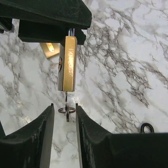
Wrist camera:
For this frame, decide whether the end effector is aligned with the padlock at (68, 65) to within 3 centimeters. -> No
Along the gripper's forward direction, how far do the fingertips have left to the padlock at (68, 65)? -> 12 millimeters ahead.
